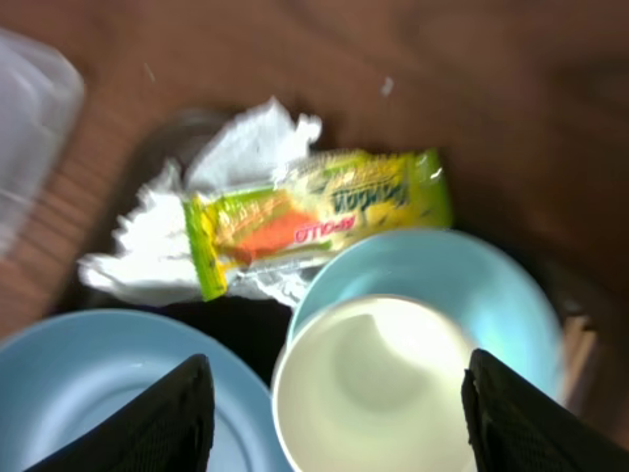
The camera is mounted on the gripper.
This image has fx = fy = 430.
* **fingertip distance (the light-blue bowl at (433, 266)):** 12.9 cm
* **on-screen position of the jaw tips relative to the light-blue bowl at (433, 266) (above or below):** Below
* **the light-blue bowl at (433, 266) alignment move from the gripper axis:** Right: 5.0 cm, down: 3.2 cm
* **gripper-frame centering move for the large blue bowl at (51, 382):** Left: 14.8 cm, down: 9.2 cm
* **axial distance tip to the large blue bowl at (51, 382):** 9.6 cm
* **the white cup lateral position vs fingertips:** Right: 1.5 cm
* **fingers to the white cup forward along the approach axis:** 4.8 cm
